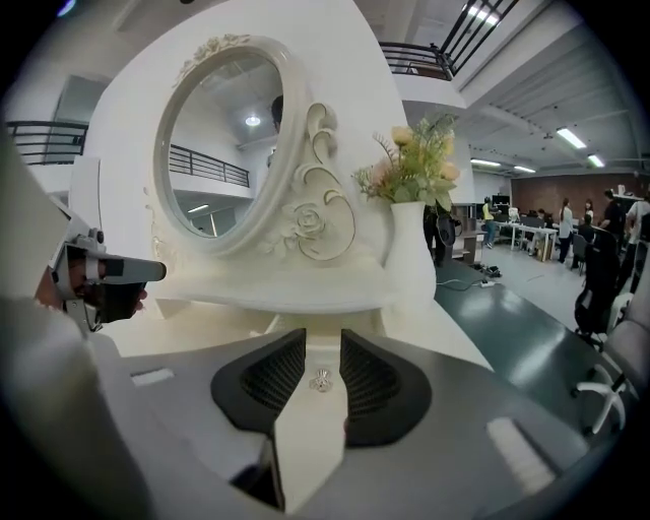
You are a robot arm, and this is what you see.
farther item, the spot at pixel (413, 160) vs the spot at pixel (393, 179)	spot at pixel (393, 179)
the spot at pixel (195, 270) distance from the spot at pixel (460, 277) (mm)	3166
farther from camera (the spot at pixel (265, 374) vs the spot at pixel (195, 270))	spot at pixel (195, 270)
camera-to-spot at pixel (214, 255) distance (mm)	357
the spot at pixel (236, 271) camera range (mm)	356
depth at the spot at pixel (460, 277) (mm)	2046
